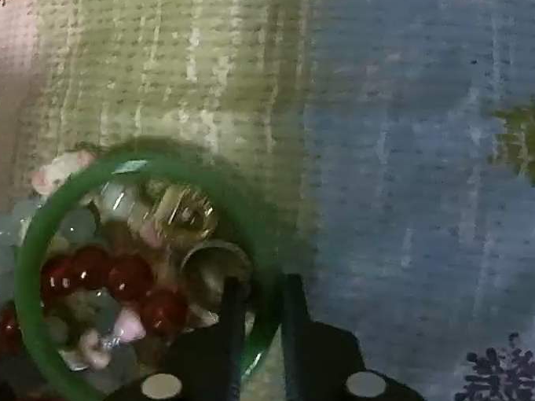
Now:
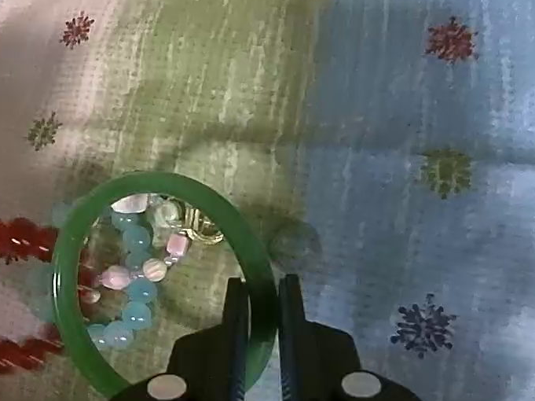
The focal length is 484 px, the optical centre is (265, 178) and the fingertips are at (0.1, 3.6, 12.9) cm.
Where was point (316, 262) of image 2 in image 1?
[343, 287]
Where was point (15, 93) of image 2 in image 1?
out of view
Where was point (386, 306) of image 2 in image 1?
[449, 351]
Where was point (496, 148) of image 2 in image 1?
out of view
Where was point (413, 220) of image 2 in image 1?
[487, 223]
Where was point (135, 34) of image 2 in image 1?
out of view
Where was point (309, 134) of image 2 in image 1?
[319, 87]
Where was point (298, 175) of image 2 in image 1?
[306, 157]
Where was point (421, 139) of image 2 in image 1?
[494, 87]
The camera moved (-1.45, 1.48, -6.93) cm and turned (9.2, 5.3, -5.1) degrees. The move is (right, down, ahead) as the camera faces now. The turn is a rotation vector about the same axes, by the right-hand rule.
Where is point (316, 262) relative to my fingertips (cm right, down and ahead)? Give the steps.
In image 1: (343, 287)
Lens distortion: small
With the camera's turn undone = (343, 287) rotated by (-9.2, -5.3, 5.1) degrees = (286, 376)
Shift in y = 376 − 262 = 114 px
Pixels from centre = 376 − 178 = 198 px
Depth = (focal length × move down − pixels from centre × move ahead) ÷ shift = (484 × 1.48 − 198 × (-6.93)) ÷ 114 = (716.32 − (-1372.14)) ÷ 114 = 2088.46 ÷ 114 = 18.3 cm
Right of the camera = (x − centre x) × depth ÷ focal length = (316 − 265) × 18.3 ÷ 484 = 1.9 cm
Down from the camera = (y − centre y) × depth ÷ focal length = (262 − 178) × 18.3 ÷ 484 = 3.2 cm
From the fingertips = (right, down, depth) − fingertips = (1.9, 3.2, 18.3) − (0.1, 3.6, 12.9) = (1.8, -0.4, 5.4) cm
Would the fingertips close on that exact spot? no
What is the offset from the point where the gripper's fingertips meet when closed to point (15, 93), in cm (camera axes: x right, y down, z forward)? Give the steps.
In image 1: out of view, so can't triangulate
Estimated depth ≈ 24.1 cm
Right of the camera ≈ -13.9 cm
Down from the camera ≈ -4.7 cm
From the fingertips = (right, down, depth) − fingertips = (-13.9, -4.7, 24.1) − (0.1, 3.6, 12.9) = (-14.0, -8.3, 11.2) cm
Would the fingertips close on that exact spot? no
